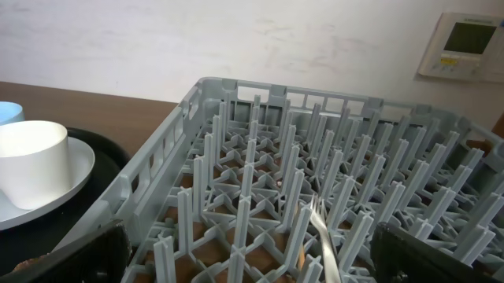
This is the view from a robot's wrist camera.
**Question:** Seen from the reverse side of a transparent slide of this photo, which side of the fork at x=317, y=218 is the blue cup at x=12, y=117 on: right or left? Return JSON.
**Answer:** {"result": "right"}

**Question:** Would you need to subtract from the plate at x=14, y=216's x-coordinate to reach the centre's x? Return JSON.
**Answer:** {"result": "no"}

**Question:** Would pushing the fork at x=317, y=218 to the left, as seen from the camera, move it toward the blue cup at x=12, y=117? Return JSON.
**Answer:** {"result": "yes"}

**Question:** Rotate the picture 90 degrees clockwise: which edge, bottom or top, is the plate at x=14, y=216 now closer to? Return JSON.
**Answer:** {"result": "top"}

